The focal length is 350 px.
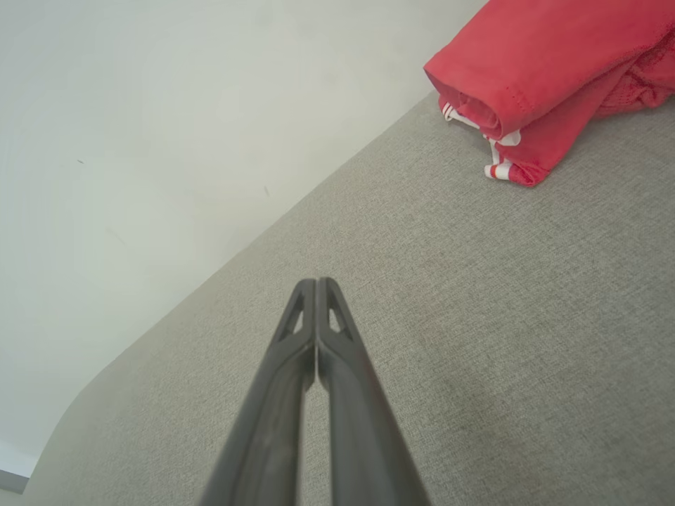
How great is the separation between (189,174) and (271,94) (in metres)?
0.189

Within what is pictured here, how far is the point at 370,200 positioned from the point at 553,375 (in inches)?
8.51

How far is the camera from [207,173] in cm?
58.8

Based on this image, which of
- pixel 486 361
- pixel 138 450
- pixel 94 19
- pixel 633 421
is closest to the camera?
pixel 633 421

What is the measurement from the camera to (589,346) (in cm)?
14.2

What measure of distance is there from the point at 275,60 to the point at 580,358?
1.753ft

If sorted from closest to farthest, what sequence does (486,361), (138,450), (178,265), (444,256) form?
(486,361)
(444,256)
(138,450)
(178,265)

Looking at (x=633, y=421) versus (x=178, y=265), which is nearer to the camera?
(x=633, y=421)

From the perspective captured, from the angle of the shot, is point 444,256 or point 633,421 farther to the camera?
point 444,256

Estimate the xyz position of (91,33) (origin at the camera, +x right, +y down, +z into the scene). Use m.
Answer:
(-0.337, -0.301, 0.474)

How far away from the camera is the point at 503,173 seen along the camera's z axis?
22.1 centimetres

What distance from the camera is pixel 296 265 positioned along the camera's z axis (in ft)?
1.085

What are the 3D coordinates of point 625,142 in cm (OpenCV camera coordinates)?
(15.6, -6.0, 19.1)

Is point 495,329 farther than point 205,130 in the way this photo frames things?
No

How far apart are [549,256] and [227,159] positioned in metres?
0.522

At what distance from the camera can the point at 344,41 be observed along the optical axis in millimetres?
520

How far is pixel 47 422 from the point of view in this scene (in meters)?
0.840

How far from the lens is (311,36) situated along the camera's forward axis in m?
0.511

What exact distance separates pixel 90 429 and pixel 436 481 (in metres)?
0.433

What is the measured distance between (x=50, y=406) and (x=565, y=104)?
115.0cm

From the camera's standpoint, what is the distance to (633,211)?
0.542 ft

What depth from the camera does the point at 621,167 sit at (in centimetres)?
18.4

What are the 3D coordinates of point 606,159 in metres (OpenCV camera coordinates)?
(0.146, -0.050, 0.192)
